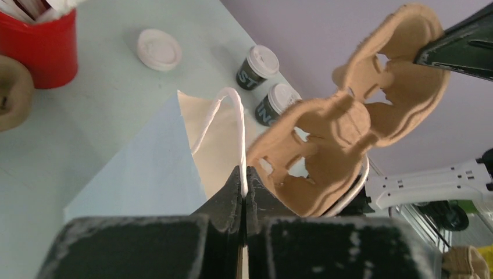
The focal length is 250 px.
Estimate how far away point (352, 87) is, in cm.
22.7
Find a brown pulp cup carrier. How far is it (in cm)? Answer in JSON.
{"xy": [15, 79], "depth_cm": 35.0}
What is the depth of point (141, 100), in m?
0.50
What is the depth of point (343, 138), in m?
0.21
